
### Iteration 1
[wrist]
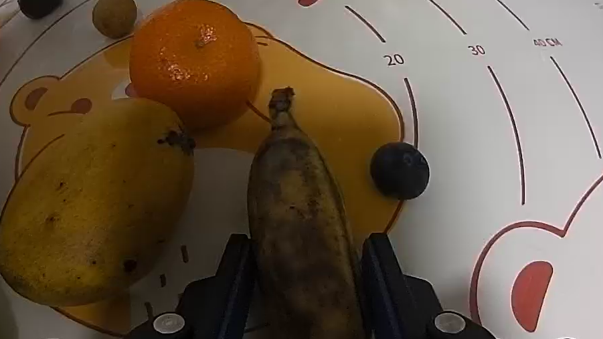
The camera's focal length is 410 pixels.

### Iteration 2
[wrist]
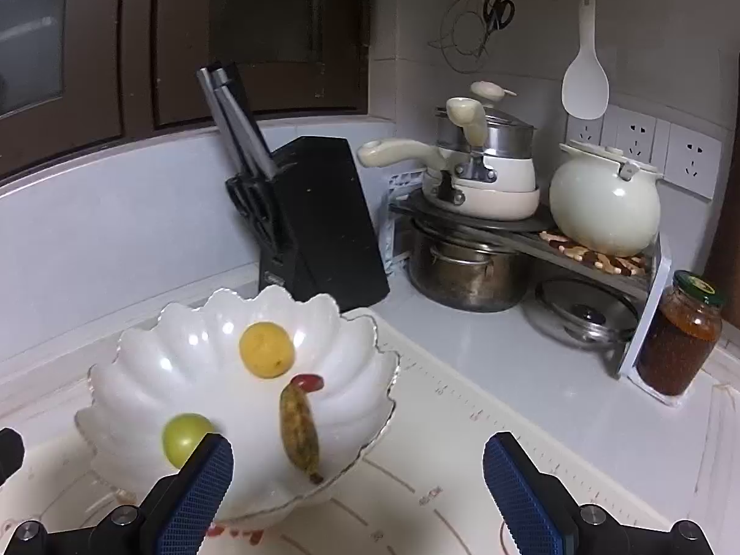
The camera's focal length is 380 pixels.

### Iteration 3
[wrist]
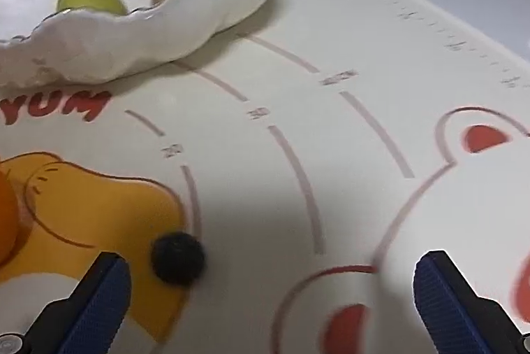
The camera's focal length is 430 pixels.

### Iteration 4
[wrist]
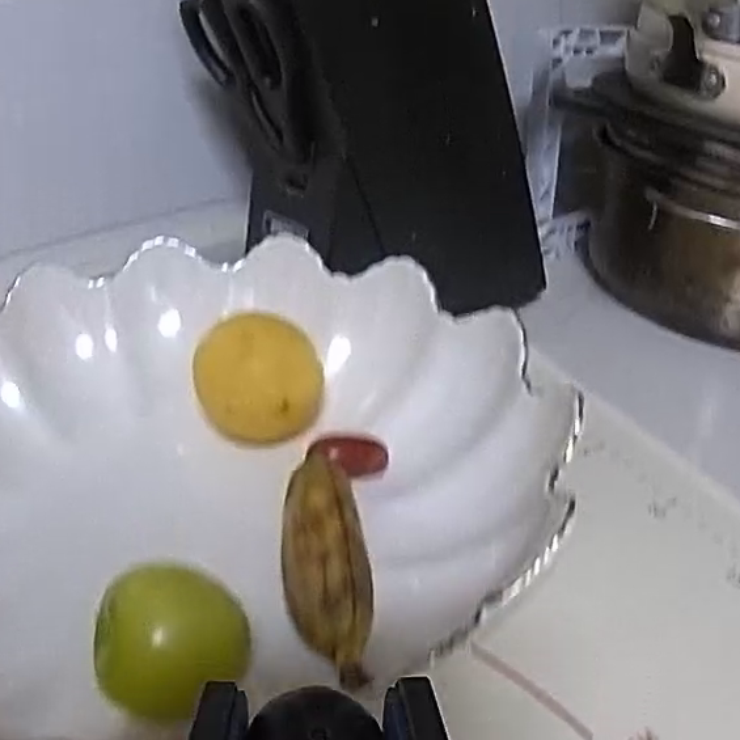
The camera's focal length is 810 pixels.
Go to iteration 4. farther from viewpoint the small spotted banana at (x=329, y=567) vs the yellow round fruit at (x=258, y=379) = The yellow round fruit.
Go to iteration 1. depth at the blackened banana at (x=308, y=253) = 10.6 centimeters.
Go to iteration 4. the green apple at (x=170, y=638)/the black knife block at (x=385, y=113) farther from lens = The black knife block.
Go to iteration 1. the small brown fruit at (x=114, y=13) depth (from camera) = 17.3 centimeters.
